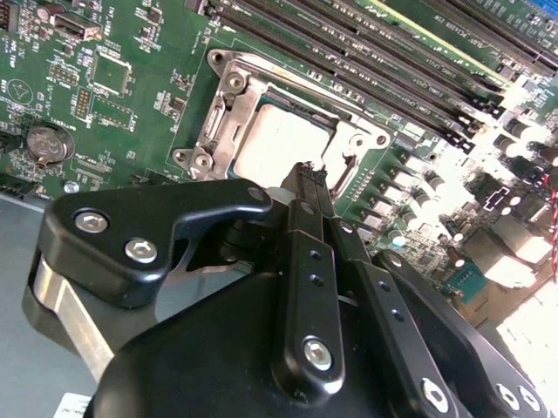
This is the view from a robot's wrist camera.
Guess how far the point at (436, 132) is from the lens.
7.1in
Guess how far the point at (399, 126) is from the lens.
7.2in
Guess how far the point at (211, 340) is from the lens.
2.5in
